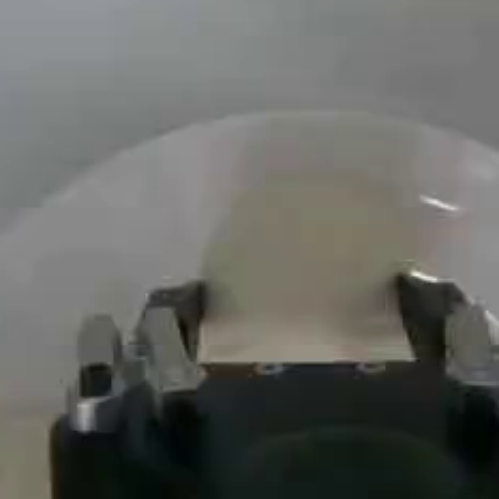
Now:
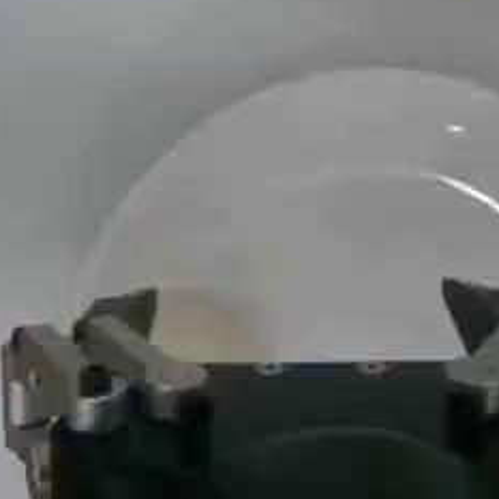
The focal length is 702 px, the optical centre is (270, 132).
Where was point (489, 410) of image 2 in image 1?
on the gripper
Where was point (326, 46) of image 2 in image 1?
[298, 85]
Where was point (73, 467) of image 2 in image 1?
on the gripper
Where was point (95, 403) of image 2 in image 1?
on the gripper
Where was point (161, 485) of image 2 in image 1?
on the gripper
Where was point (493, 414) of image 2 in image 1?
on the gripper
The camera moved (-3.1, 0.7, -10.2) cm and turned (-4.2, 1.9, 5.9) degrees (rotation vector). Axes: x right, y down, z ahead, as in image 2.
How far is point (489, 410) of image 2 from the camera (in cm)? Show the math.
Match in image 1: it moves with the camera, so can't triangulate
Depth by eye ≈ 12.4 cm
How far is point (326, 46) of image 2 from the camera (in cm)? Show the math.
Match in image 1: (298, 85)
Lens distortion: small
With the camera's turn undone = (298, 85) rotated by (4.2, -1.9, -5.9) degrees = (267, 32)
Parallax in x = 267 − 326 = -59 px
Pixels from centre = 267 − 270 = -3 px
Depth = (focal length × move right − pixels from centre × move ahead) / parallax = (702 × (-3.1) − (-3) × (-10.2)) / (-59) = (-2176.2 − 30.6) / (-59) = -2206.8 / (-59) = 37.4 cm
